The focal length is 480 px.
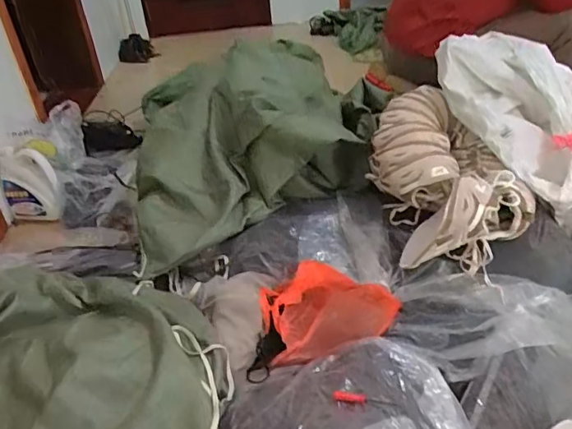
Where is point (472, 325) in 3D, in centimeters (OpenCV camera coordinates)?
(35.4, 21.1, 91.8)

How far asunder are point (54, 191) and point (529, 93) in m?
1.359

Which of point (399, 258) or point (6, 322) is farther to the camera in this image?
point (399, 258)

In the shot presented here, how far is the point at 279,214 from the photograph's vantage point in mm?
1177

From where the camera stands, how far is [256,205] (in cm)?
115.6

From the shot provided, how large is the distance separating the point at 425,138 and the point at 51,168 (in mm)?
1114

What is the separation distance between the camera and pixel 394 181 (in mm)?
1001

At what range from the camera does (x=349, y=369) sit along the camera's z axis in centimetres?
79.8

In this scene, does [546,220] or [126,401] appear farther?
[546,220]

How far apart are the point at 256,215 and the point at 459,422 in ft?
2.021

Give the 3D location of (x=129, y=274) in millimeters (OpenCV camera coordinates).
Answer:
(-359, 137, 1113)

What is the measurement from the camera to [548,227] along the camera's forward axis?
120.1 cm

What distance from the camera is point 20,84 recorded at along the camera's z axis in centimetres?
173.5

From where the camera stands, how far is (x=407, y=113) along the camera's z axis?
108.2cm

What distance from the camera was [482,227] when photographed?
2.919 feet

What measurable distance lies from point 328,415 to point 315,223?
500mm

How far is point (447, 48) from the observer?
120.4cm

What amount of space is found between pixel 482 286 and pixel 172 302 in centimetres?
63.0

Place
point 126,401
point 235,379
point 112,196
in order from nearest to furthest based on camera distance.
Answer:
point 126,401 < point 235,379 < point 112,196

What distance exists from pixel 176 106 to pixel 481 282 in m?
0.944

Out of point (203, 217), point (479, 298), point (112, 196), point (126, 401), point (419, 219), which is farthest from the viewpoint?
point (112, 196)

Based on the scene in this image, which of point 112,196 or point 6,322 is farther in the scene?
point 112,196

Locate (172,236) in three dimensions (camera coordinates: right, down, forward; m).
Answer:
(-0.275, 0.053, 1.170)
